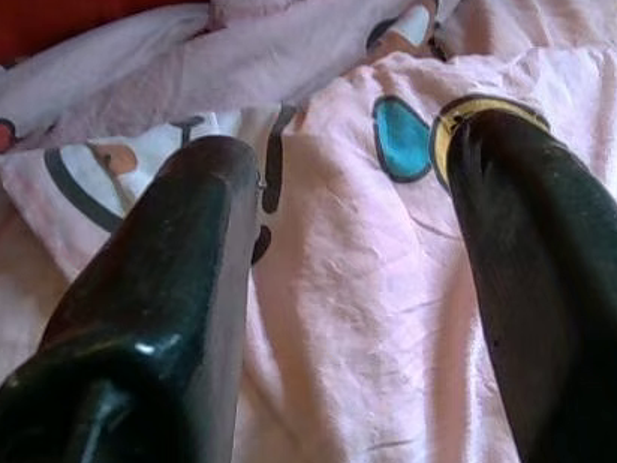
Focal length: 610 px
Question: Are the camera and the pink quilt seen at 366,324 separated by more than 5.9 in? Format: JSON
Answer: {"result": true}

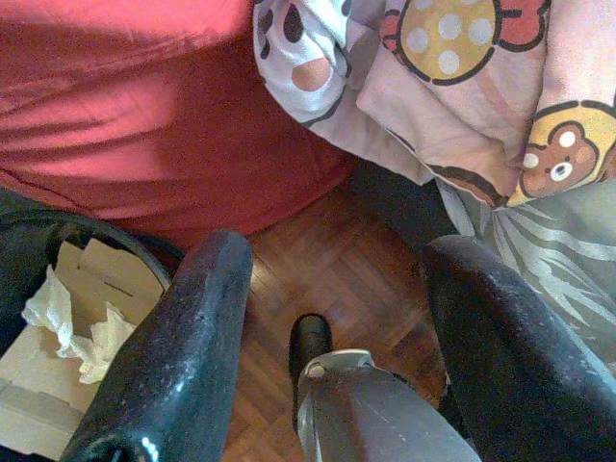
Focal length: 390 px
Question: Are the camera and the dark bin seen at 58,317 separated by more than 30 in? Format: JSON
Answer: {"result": false}

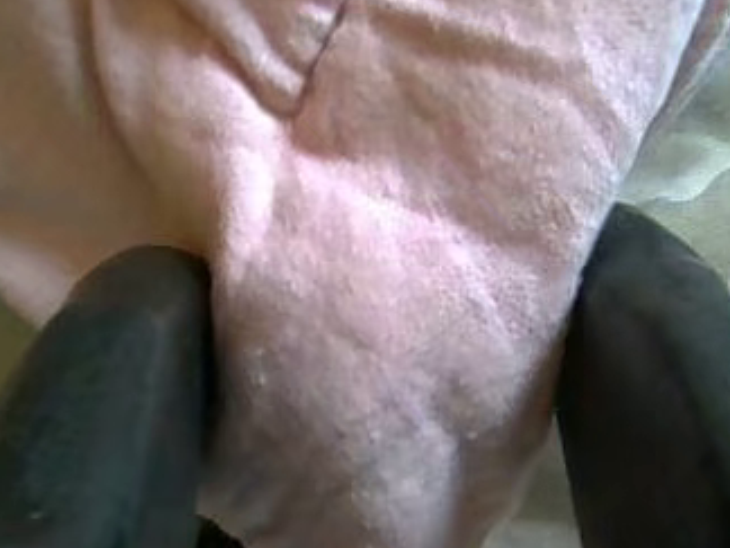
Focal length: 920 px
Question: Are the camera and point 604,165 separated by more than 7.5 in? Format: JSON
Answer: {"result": false}

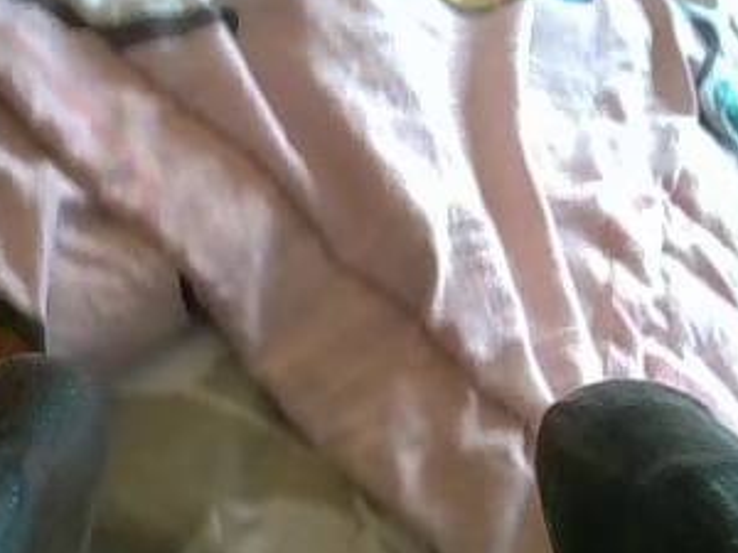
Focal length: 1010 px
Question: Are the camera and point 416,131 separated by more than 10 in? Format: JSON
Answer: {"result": true}

